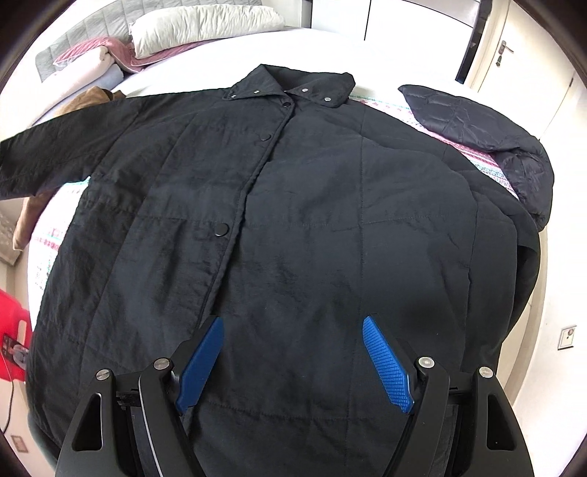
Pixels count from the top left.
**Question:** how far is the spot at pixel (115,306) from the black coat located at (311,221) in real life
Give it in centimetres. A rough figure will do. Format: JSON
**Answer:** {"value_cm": 22}

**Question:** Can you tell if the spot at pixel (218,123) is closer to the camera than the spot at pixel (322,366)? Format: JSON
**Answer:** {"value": false}

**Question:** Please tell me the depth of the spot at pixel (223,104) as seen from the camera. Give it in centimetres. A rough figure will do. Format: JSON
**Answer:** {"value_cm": 31}

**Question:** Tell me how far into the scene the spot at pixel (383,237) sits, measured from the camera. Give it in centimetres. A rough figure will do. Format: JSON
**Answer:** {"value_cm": 18}

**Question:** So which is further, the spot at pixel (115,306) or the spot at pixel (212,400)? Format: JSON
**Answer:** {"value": "spot at pixel (115,306)"}

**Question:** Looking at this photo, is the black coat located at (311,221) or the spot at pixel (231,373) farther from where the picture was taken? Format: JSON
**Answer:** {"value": "black coat located at (311,221)"}

